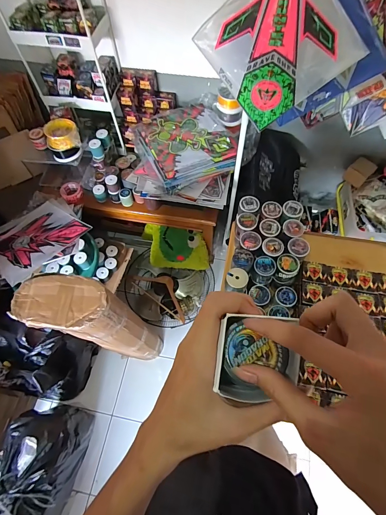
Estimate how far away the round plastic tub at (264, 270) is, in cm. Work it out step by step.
Edges: (267, 256), (258, 284)
Actual size ≈ 7.7 cm
Size in pixels = √((267 − 258)² + (284 − 256)²) = 29 px
Focal length ≈ 290 px
Distance = focal length × actual size ÷ size in pixels = 290 × 7.7 ÷ 29 = 77.0 cm
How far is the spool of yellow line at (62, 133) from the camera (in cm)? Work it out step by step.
Edges: (46, 138), (78, 130)
Actual size ≈ 14.4 cm
Size in pixels = √((78 − 46)² + (138 − 130)²) = 33 px
Distance = focal length × actual size ÷ size in pixels = 290 × 14.4 ÷ 33 = 126.5 cm
